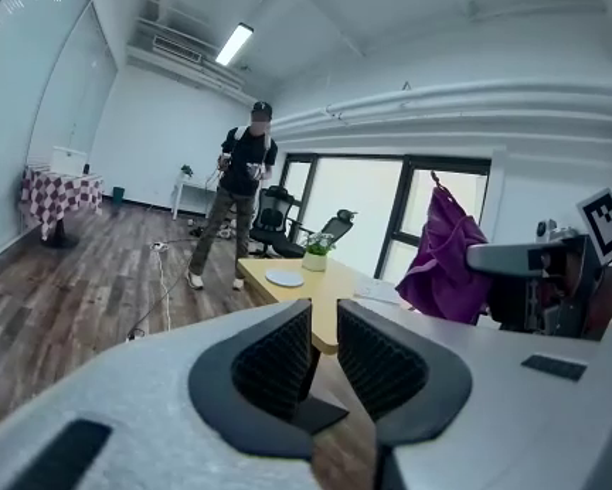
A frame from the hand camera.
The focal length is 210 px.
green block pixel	green block not visible
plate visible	YES
